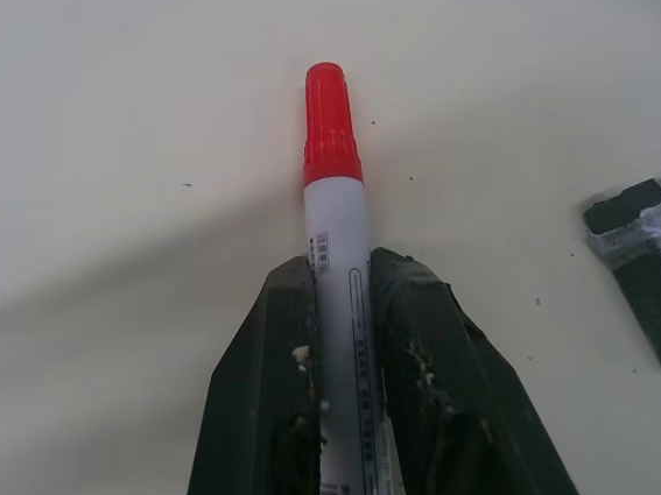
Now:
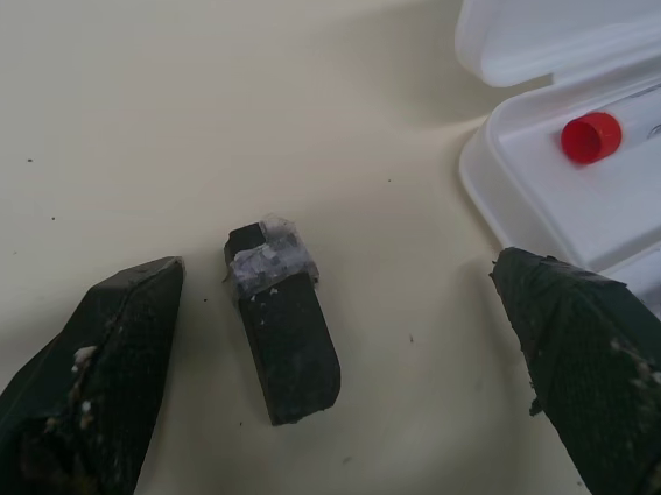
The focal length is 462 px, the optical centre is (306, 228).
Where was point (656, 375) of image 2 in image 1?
on the gripper
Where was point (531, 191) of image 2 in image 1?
out of view
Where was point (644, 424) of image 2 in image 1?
on the gripper
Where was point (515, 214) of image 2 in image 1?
out of view
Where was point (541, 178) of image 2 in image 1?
out of view
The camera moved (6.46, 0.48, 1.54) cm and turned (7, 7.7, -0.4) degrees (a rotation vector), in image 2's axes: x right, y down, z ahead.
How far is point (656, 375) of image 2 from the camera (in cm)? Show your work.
Match in image 1: it moves with the camera, so can't triangulate
Depth by eye ≈ 5.8 cm
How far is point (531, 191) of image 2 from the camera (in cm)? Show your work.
Match in image 1: out of view, so can't triangulate
Depth by eye ≈ 11.4 cm
